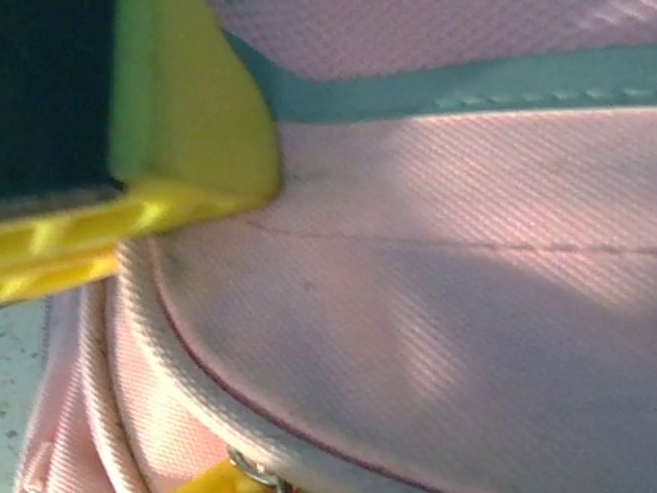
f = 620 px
Tell me the distance from the viewpoint to the surface at 0,230. (in inches)
Answer: Roughly 1.9in
Tell me the distance from the viewpoint to the surface at 222,270. (in inches)
Answer: Roughly 3.1in
Tell me the distance from the viewpoint to the surface at 153,274. (in inches)
Answer: Roughly 3.1in
Tell me the distance from the viewpoint to the surface at 178,163. (in inches)
Answer: Roughly 2.4in
